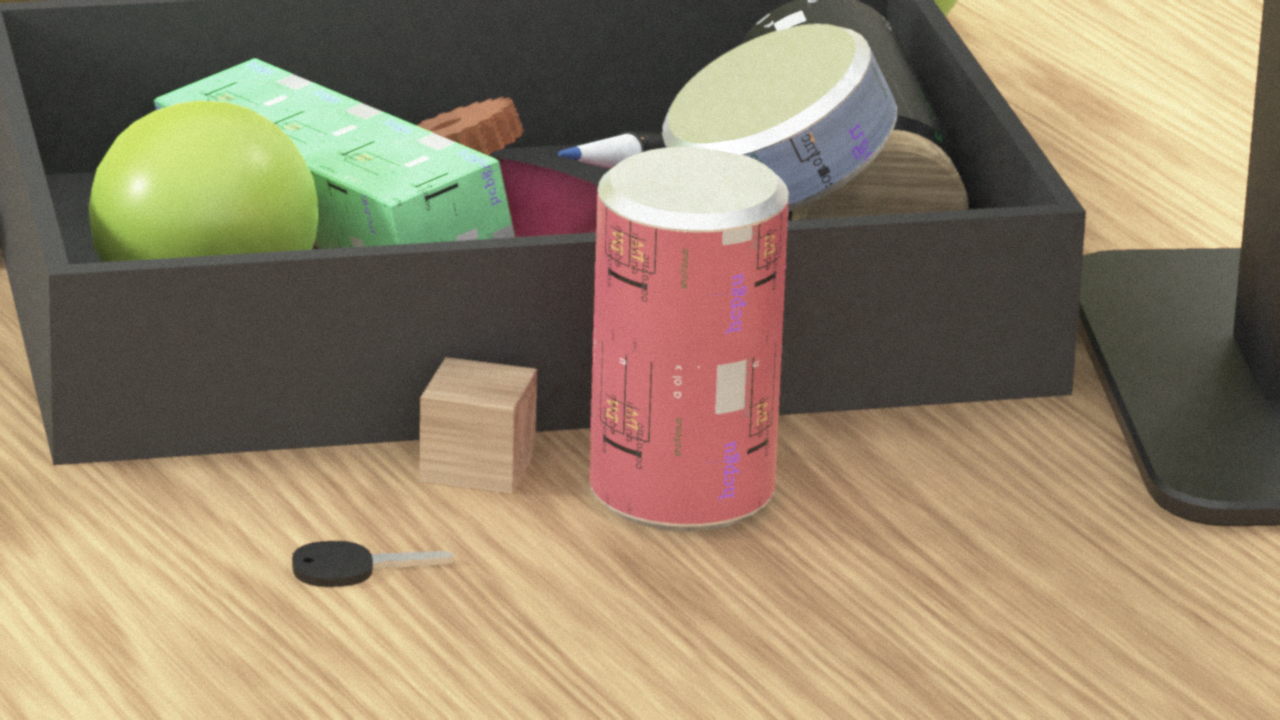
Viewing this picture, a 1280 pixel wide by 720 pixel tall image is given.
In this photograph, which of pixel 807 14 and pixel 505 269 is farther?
pixel 807 14

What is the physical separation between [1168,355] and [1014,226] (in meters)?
0.09

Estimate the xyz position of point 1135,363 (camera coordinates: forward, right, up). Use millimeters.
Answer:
(1855, 185, -1)

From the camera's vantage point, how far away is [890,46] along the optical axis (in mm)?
1959

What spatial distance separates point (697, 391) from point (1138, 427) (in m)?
0.19

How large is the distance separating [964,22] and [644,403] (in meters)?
0.52

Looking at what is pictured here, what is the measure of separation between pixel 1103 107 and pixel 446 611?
0.53 metres

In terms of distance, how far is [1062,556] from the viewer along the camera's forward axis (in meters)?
1.74

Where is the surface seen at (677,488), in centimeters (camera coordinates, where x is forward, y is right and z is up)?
(173.2, 1.3, -4.5)

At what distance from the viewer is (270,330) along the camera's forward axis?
69.69 inches

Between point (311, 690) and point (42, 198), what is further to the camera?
point (42, 198)

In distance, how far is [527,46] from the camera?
2.02m

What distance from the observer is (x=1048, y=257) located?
5.986ft

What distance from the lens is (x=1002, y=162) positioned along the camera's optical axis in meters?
1.90

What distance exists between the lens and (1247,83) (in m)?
2.13

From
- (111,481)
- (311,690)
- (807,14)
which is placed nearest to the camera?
(311,690)

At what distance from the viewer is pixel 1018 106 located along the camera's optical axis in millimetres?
2103
